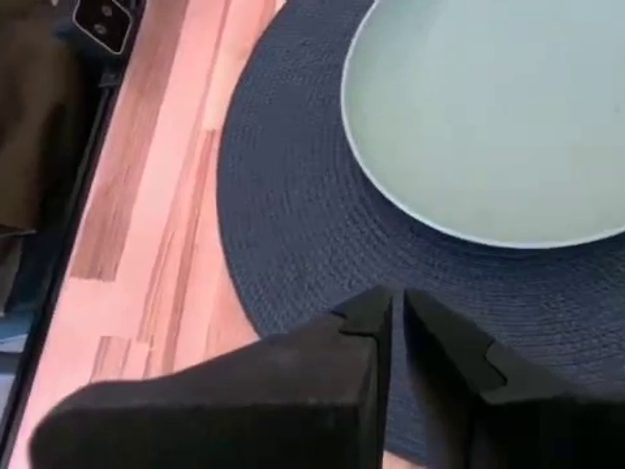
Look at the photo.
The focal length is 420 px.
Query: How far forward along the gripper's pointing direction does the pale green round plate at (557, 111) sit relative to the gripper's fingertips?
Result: 14.1 centimetres.
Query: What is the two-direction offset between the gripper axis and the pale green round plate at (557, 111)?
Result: Right 9.6 centimetres, up 3.8 centimetres.
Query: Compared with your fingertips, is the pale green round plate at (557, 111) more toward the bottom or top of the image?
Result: Top.
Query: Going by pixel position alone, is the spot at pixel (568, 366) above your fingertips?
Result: No.
